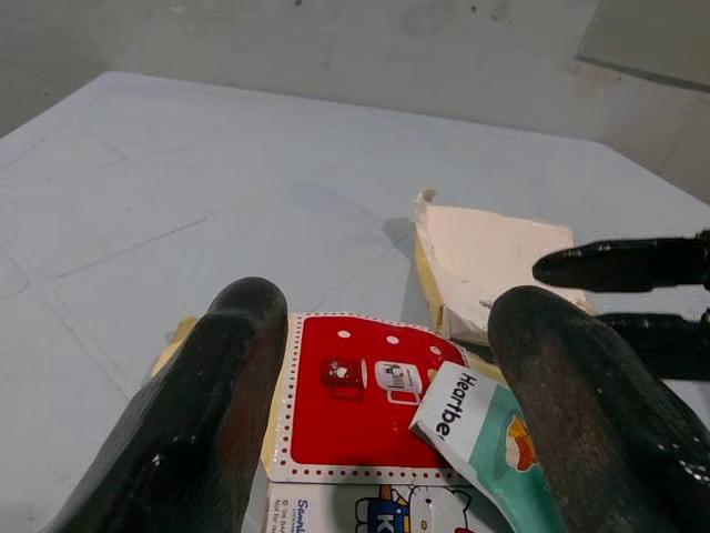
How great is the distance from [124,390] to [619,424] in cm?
19.0

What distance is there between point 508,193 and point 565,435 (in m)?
0.45

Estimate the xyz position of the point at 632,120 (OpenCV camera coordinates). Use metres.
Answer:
(0.537, -0.286, 0.879)

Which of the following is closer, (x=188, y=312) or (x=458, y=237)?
(x=188, y=312)

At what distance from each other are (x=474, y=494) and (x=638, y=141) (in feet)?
3.14

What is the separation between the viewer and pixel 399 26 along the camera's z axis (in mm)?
687

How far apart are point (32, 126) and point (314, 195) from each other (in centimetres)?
26.0

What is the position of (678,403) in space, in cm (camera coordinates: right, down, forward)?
(4.4, 1.9, 6.2)

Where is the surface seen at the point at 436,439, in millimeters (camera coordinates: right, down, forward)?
(27, 62, 160)

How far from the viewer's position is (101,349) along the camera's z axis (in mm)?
206

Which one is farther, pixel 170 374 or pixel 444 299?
pixel 444 299

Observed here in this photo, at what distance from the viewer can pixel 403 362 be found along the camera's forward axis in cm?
19.9

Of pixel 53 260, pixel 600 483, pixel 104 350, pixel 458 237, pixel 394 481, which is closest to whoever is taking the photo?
pixel 600 483

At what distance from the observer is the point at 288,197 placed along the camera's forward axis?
372 mm

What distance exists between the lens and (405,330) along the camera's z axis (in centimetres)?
21.9

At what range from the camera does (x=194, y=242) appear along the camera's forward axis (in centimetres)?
29.3

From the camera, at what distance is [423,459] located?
163 mm

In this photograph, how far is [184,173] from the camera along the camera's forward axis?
37.3 cm

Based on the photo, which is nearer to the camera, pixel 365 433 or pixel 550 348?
pixel 550 348

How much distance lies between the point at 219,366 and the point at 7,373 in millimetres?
175

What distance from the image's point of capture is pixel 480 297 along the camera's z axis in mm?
290

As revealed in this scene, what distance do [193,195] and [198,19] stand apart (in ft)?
1.30

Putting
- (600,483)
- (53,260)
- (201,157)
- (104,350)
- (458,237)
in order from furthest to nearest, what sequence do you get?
(201,157) > (458,237) > (53,260) > (104,350) > (600,483)
